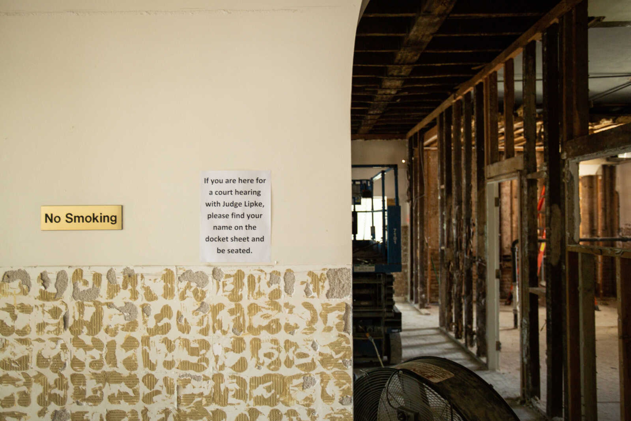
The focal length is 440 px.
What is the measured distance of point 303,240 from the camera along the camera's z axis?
1.76 metres

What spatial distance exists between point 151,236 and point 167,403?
0.68 meters

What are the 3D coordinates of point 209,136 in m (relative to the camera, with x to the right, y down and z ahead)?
(-0.43, -0.30, 1.76)

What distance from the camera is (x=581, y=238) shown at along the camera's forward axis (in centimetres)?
381

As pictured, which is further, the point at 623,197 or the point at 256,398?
the point at 623,197

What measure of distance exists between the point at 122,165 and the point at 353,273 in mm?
3783

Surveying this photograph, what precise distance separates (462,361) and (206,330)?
4.44 metres

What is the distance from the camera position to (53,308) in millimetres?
1773

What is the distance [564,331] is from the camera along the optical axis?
349cm

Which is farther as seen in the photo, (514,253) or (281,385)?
(514,253)

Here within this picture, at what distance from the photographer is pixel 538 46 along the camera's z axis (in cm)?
461

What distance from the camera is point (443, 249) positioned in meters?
6.96

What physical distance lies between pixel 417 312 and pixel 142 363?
282 inches

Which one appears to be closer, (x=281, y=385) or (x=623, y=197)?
(x=281, y=385)

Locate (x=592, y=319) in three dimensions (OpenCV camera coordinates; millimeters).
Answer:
(2060, 812, 3266)

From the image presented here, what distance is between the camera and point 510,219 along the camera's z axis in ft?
32.3

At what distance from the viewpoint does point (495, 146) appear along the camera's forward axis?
16.4ft

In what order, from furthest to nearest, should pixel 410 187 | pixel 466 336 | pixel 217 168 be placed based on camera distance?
pixel 410 187 → pixel 466 336 → pixel 217 168

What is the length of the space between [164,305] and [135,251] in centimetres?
25

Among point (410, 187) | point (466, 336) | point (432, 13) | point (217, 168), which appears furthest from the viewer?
point (410, 187)

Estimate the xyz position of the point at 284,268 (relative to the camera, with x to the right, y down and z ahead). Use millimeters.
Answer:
(-125, 232, 1759)

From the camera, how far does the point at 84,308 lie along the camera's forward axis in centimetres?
177

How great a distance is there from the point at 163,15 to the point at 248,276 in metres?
1.09
